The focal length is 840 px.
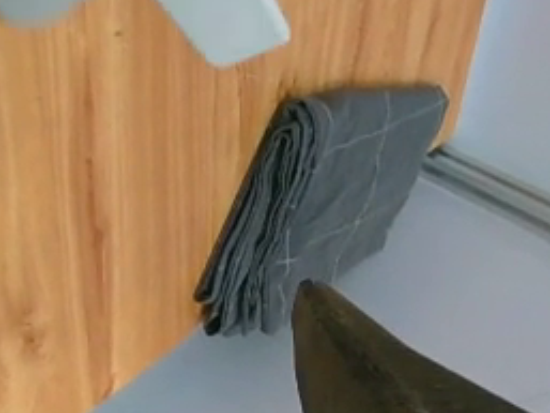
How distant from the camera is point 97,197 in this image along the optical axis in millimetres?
454

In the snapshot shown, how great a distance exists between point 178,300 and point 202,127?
13.7 cm

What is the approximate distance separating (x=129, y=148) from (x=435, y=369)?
369mm

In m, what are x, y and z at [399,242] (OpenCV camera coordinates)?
(0.114, 0.034, 0.806)

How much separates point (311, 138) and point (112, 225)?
15.7 centimetres

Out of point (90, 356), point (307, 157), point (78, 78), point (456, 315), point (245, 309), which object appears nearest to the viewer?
point (78, 78)

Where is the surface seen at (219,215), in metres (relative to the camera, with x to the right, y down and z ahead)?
(-0.039, 0.006, 0.567)

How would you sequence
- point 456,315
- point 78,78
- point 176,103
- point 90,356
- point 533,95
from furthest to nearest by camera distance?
point 533,95
point 456,315
point 90,356
point 176,103
point 78,78

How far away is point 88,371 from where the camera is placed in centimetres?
53.0

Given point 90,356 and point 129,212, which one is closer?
point 129,212

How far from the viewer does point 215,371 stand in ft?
2.128

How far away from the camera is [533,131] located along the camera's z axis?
2.664ft

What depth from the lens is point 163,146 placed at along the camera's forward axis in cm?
48.2

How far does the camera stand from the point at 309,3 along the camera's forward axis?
53.2 cm

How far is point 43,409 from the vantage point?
20.07 inches

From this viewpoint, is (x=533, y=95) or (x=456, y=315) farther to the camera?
(x=533, y=95)

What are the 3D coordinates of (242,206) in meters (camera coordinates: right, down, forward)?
(-0.023, 0.000, 0.575)

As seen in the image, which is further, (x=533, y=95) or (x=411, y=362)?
(x=533, y=95)

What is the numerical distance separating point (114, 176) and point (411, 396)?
1.245ft

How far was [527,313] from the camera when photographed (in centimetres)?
74.6

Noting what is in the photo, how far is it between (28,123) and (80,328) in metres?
0.160

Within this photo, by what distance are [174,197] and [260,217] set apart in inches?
3.36

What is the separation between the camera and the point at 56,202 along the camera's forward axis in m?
0.430
